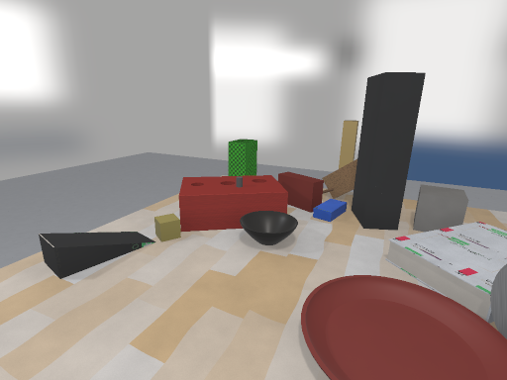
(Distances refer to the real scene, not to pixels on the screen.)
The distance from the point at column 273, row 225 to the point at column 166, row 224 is 15 centimeters.
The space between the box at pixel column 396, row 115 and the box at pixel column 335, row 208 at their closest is 1 centimeter.
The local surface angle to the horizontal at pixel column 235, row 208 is 90 degrees.
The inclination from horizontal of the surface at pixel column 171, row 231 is 90 degrees.
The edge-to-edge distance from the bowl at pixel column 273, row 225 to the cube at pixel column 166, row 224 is 8 centimeters.
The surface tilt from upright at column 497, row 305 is 0 degrees.
